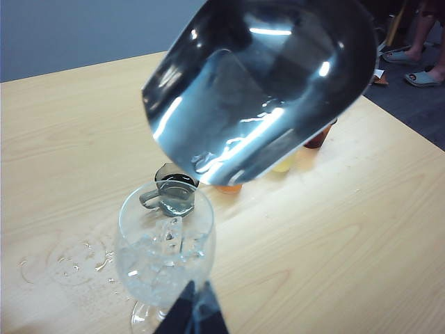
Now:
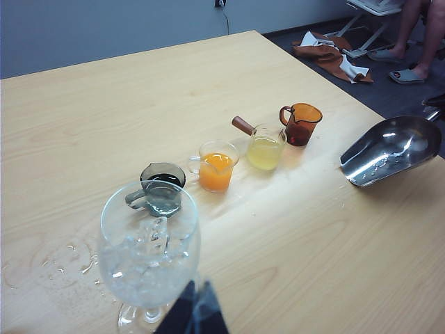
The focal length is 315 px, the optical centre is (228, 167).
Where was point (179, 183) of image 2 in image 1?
[193, 183]
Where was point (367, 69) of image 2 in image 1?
[382, 71]
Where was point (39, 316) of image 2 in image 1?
[55, 312]
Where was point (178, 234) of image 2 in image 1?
[192, 234]
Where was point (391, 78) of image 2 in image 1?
[407, 80]
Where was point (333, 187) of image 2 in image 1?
[347, 190]
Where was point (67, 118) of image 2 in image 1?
[83, 118]
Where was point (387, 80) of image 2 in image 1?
[402, 82]
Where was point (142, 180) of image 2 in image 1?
[157, 180]
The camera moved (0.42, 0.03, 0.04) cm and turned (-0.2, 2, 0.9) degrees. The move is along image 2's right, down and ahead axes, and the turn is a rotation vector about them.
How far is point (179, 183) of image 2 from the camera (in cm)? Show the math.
Match in image 1: (193, 183)
Lens distortion: small
With the camera's turn undone = (193, 183) rotated by (0.2, -2, -0.9) degrees = (182, 183)
Parallax in x = 182 − 179 = 3 px, too small to triangulate
Depth ≈ 43.4 cm
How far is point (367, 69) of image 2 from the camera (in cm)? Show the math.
Match in image 1: (382, 71)
Lens distortion: small
With the camera's turn undone = (382, 71) rotated by (0.2, -2, -0.9) degrees = (367, 69)
Parallax in x = 367 − 367 = 0 px, too small to triangulate
Depth ≈ 239.9 cm
